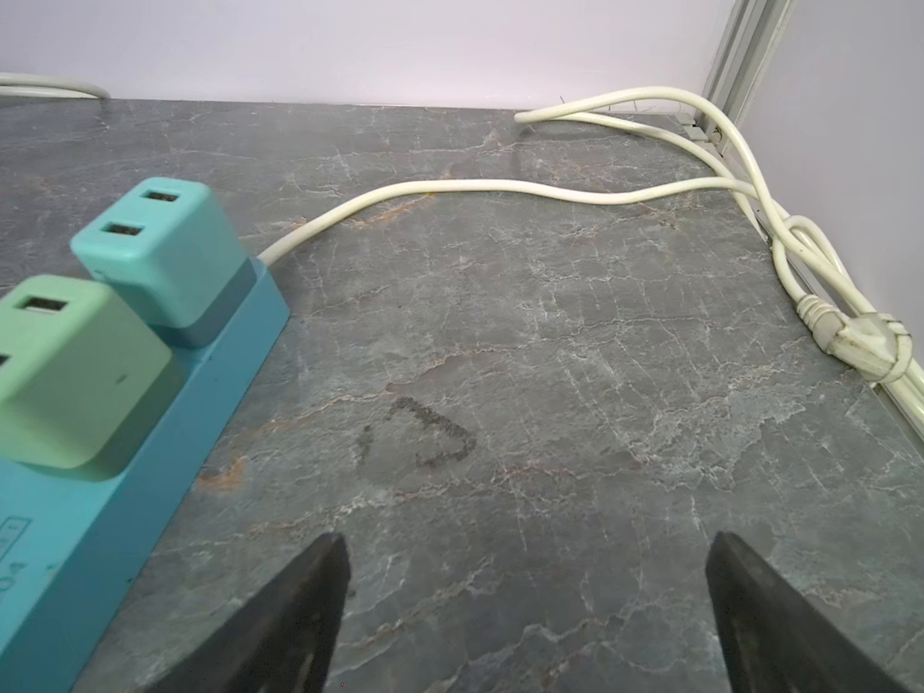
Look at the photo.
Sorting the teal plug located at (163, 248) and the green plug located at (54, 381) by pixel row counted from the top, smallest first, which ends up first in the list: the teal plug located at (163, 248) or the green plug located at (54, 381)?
the teal plug
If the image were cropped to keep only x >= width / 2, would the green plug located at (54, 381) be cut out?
yes
